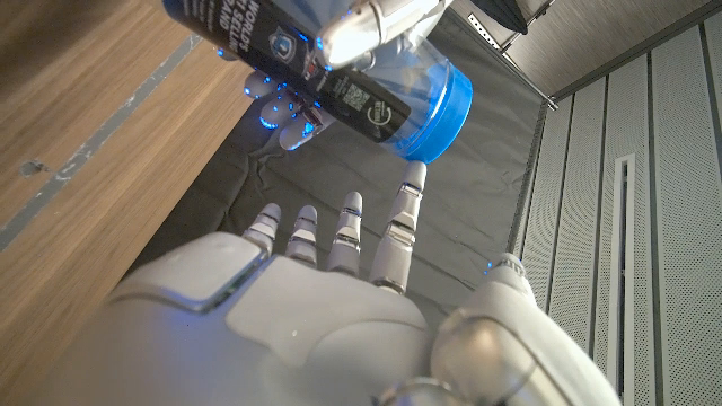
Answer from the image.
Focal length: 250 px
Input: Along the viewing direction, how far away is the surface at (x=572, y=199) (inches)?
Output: Close to 57 inches.
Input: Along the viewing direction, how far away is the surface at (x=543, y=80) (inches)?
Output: Close to 71 inches.
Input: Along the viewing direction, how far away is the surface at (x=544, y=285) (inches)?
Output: Close to 53 inches.
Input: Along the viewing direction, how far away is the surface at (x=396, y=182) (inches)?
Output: Close to 27 inches.
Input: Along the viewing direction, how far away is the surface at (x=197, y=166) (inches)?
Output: Close to 19 inches.
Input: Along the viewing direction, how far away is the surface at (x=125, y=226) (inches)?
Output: Close to 14 inches.
